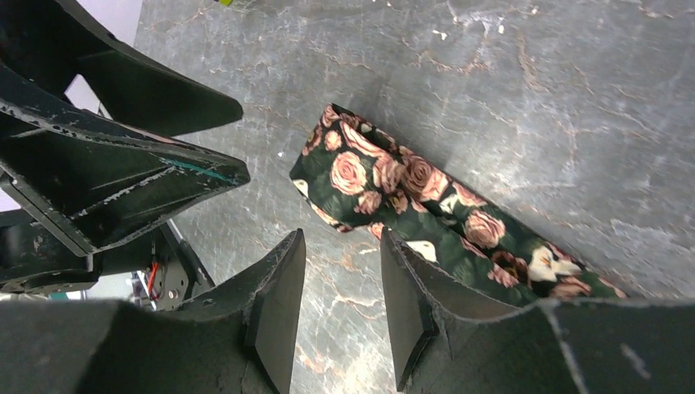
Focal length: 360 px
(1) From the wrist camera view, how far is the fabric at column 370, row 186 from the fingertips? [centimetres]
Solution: 4.2 cm
